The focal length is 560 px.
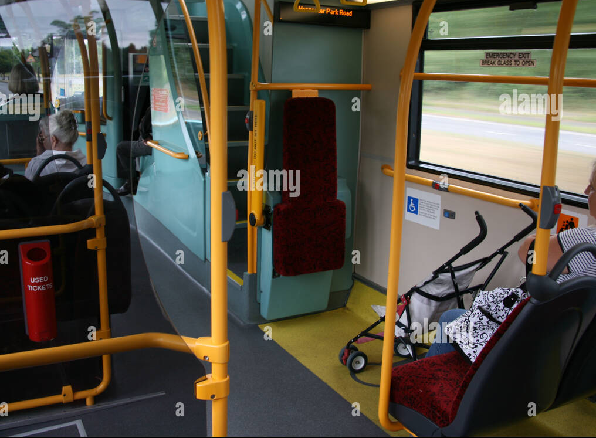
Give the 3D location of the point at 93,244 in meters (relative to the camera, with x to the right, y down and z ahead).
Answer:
(-0.81, 0.10, 2.18)

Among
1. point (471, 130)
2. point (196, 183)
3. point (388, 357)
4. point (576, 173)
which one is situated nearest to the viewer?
point (388, 357)

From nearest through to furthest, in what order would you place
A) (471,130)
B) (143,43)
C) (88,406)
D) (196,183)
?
(143,43) → (88,406) → (471,130) → (196,183)

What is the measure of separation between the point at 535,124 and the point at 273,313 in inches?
96.5

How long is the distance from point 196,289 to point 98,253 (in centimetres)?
282

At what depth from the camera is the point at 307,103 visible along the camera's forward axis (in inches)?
169

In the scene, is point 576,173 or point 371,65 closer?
point 576,173

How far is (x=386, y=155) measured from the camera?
4.93m

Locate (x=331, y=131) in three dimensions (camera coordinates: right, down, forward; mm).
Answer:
(259, -691, 4434)

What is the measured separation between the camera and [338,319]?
4.88m

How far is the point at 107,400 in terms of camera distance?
8.14 feet

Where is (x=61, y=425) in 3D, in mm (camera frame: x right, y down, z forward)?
(-941, 823, 2201)

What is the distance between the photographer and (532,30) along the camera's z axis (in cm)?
377

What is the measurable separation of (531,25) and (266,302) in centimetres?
281

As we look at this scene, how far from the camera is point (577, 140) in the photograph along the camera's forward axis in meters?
3.67

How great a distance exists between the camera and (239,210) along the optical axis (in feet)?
18.8

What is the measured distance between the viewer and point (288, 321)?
4801 mm

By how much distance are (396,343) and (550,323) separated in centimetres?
197

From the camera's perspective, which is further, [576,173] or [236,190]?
[236,190]

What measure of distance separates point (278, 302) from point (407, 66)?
103 inches

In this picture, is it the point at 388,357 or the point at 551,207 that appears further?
the point at 388,357

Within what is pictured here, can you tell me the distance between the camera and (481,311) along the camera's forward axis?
3.12 meters

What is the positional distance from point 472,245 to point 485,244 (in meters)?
0.48
